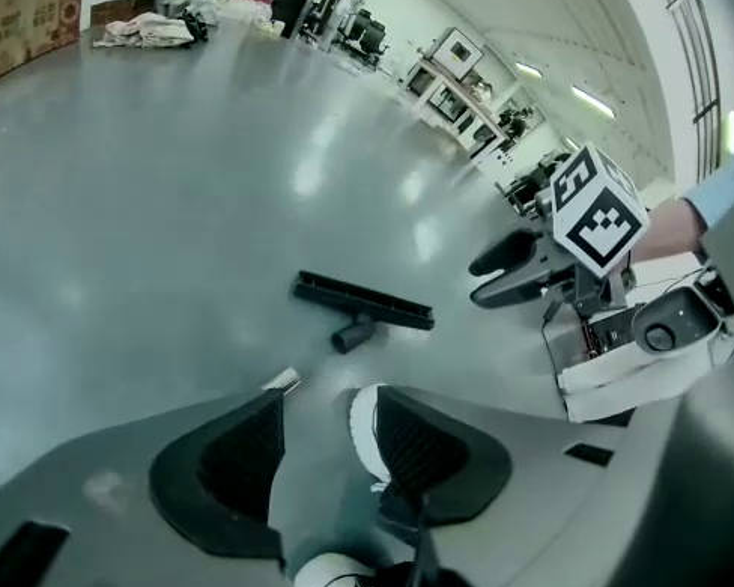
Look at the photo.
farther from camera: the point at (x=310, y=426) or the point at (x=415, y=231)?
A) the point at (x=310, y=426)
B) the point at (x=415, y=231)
B
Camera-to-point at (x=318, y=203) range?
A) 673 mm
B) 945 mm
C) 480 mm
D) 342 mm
C
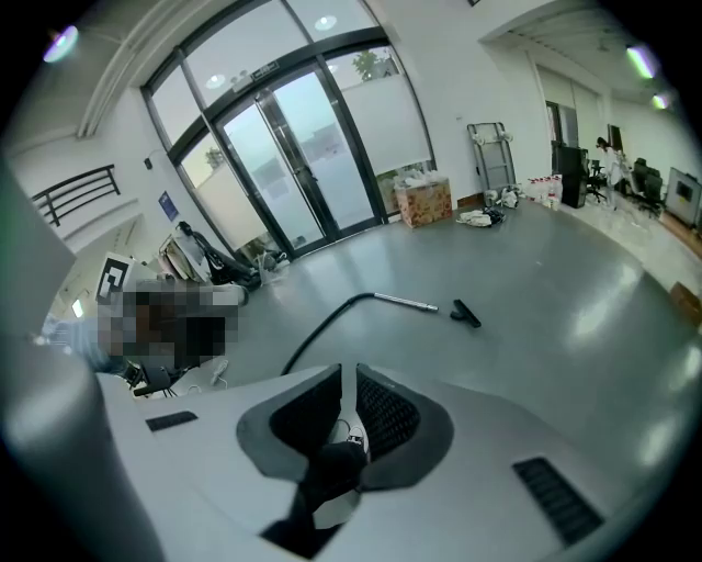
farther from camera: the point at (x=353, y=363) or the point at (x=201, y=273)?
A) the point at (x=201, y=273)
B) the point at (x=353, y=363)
A
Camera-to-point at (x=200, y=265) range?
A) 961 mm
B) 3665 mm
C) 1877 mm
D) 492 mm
C
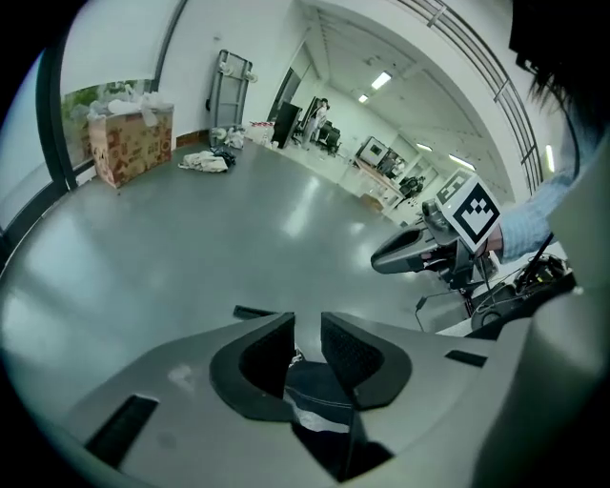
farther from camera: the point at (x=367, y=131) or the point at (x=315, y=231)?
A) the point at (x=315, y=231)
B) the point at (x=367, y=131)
B
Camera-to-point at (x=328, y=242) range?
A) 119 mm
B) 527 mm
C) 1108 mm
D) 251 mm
C
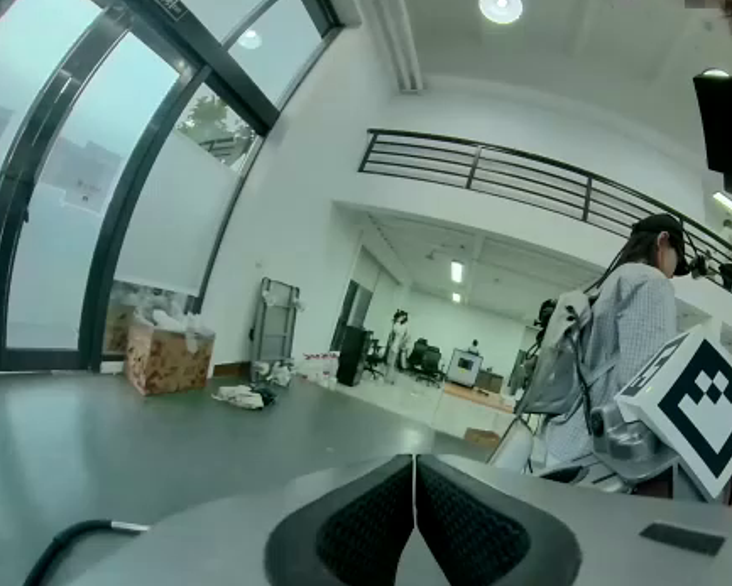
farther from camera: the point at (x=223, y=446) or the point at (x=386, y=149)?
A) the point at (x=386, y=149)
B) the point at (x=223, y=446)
A
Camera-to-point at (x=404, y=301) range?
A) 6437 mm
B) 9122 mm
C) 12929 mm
A
